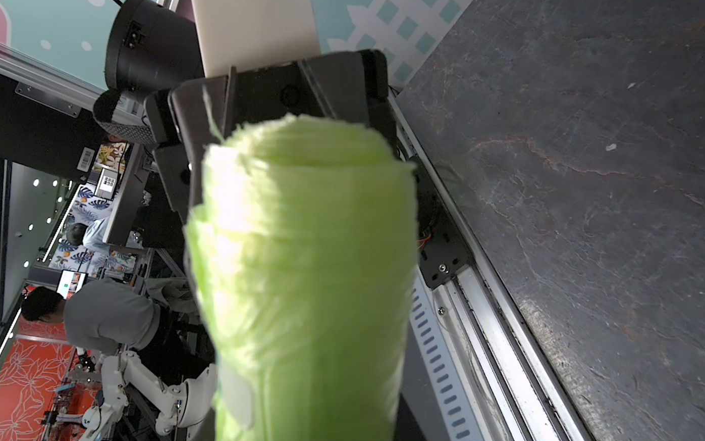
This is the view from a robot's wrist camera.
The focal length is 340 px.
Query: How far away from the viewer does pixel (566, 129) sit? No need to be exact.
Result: 40 cm
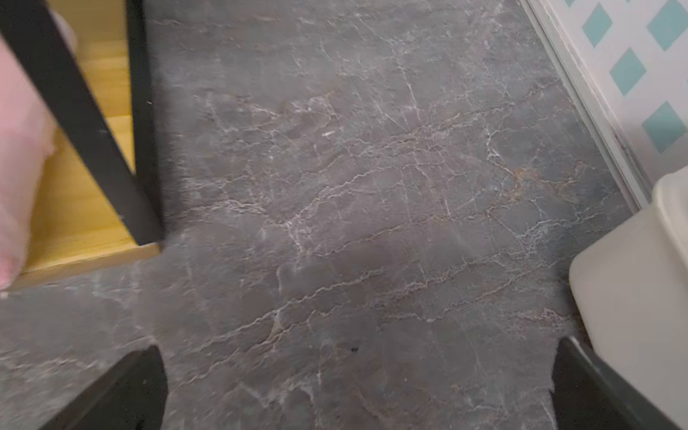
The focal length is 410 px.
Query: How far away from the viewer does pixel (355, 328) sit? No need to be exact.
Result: 21 cm
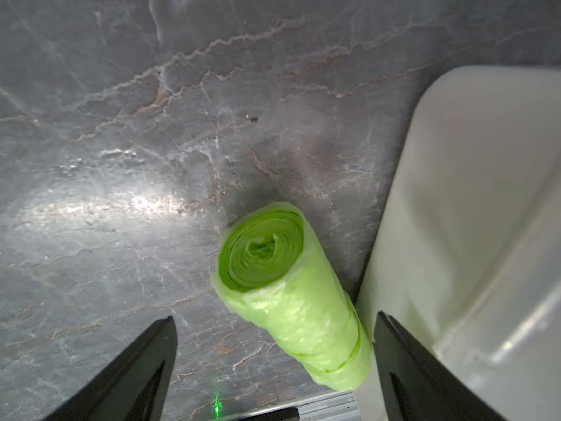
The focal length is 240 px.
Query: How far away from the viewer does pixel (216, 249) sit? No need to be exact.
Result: 14 cm
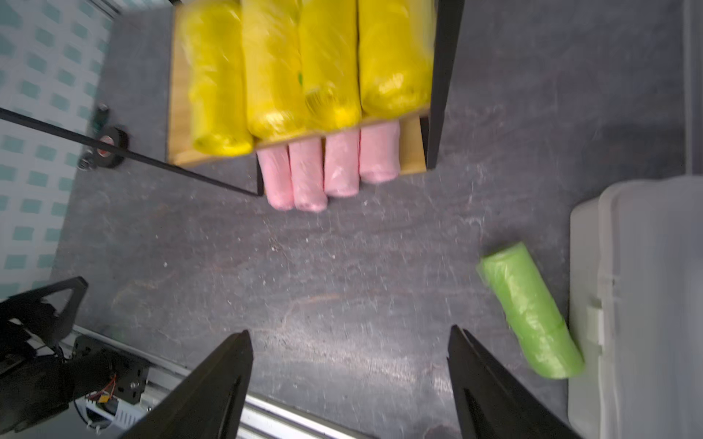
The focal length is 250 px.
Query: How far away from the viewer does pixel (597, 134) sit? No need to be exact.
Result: 32 cm
